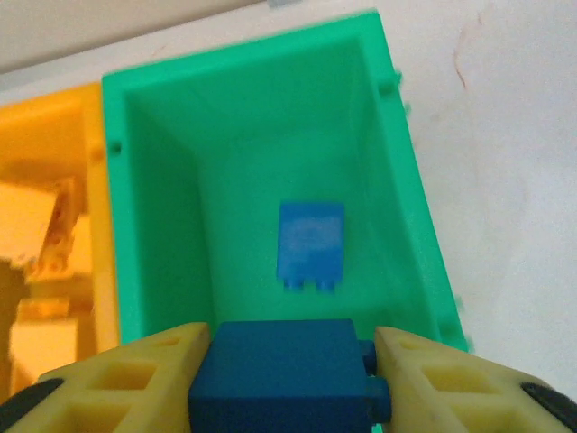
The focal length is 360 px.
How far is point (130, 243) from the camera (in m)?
0.137
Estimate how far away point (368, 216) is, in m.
0.199
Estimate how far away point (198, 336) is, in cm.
8.4
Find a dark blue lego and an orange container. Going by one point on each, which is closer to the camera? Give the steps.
Dark blue lego: at (279, 379), depth ≈ 7.3 cm
Orange container: at (54, 135), depth ≈ 17.2 cm
Comparison: 7.3 < 17.2
Answer: dark blue lego
